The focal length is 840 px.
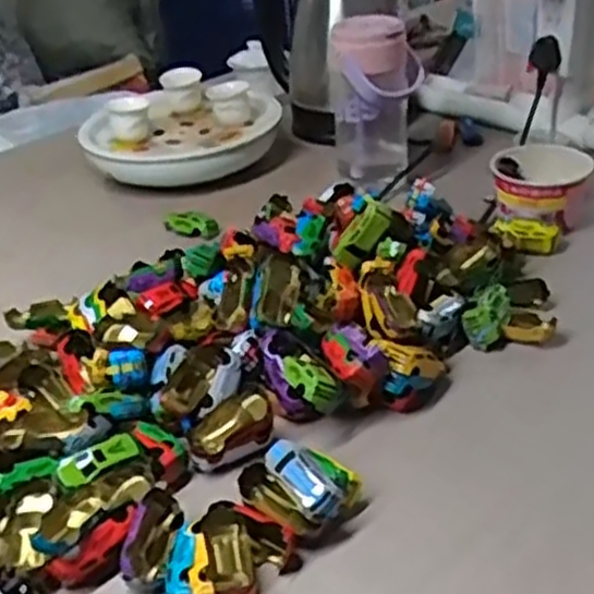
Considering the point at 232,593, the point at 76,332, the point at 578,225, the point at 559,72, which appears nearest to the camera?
the point at 232,593

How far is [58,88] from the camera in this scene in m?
2.218

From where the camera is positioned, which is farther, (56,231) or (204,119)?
(204,119)

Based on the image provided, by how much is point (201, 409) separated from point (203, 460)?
44 millimetres

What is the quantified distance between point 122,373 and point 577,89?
647 millimetres

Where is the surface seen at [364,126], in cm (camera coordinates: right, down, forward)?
(7.7, -19.2, 96.4)

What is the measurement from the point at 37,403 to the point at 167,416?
115 millimetres

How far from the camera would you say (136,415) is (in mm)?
620

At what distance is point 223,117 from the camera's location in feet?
3.494

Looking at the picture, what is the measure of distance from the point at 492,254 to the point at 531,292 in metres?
0.048

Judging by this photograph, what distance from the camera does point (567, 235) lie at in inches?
32.35

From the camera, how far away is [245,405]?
0.620 meters

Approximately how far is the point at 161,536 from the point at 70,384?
6.88 inches

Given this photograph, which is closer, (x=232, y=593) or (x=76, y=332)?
(x=232, y=593)

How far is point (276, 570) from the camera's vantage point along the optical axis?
51.9cm

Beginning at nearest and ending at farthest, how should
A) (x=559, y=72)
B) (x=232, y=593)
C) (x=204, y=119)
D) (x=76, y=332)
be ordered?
1. (x=232, y=593)
2. (x=76, y=332)
3. (x=559, y=72)
4. (x=204, y=119)

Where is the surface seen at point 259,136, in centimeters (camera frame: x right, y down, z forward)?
(-4.7, -20.1, 107.3)

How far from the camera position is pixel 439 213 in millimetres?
812

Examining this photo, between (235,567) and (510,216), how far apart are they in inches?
18.97

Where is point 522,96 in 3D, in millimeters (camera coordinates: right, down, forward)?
(283, -251, 1066)

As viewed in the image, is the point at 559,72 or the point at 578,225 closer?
the point at 578,225

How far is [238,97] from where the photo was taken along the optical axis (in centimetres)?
106.1

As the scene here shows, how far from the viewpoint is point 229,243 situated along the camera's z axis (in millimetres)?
754
